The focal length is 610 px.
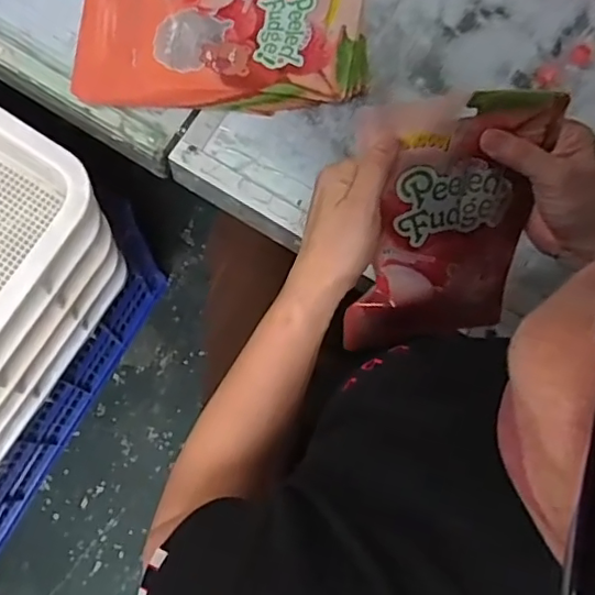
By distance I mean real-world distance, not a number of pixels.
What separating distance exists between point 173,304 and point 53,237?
2.517ft

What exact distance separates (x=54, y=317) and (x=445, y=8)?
558mm

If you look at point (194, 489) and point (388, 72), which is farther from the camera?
point (388, 72)

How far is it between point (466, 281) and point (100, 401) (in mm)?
893

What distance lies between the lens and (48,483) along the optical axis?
1162 mm

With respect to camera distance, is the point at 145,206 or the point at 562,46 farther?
the point at 145,206

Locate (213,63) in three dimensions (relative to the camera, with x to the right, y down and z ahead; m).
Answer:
(-0.087, -0.243, 0.640)

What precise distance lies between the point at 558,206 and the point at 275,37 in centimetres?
35.5

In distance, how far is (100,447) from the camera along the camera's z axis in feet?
3.906

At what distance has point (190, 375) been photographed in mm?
1227

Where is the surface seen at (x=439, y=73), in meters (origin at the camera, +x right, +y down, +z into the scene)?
(0.156, -0.249, 0.704)

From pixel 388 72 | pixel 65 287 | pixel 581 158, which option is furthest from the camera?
pixel 388 72

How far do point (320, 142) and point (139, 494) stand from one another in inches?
32.17

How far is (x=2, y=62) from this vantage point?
2.160 ft

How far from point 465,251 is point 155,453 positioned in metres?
0.876

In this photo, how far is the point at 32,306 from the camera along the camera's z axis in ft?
1.898

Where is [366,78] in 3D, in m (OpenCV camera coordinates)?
(0.074, -0.238, 0.683)

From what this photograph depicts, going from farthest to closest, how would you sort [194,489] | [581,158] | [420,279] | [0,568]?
[0,568], [420,279], [581,158], [194,489]

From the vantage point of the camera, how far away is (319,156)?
2.178 feet

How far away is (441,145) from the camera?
17.90 inches

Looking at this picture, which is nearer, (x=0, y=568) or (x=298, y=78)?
(x=298, y=78)

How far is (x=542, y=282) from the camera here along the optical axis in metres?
0.640

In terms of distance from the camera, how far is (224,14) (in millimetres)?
659
